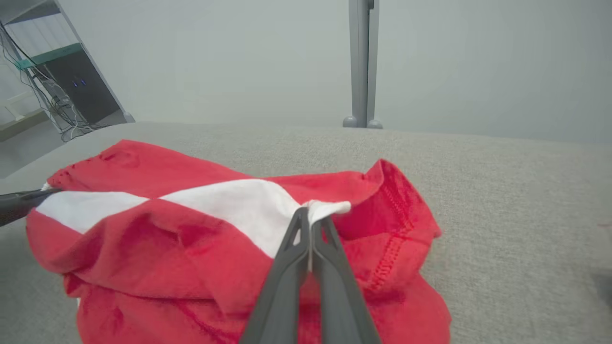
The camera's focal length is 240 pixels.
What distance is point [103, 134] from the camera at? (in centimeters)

47.5 cm

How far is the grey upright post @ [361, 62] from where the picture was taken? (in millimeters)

542 mm

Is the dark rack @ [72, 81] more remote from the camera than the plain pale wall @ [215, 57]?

yes

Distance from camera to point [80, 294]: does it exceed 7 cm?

yes

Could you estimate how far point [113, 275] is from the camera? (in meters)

0.133 m

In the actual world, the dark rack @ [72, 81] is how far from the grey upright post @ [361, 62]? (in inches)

87.0 in

